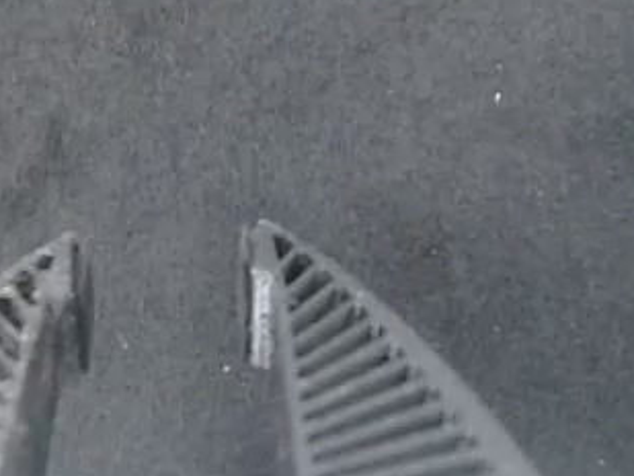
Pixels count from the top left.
camera-to-spot at pixel (253, 206) distance (centimetres): 17.3
est. distance the spot at pixel (109, 165) to the spot at pixel (48, 85) (centimetres): 2.1
depth reading for the spot at pixel (224, 35) (centimetres): 18.2
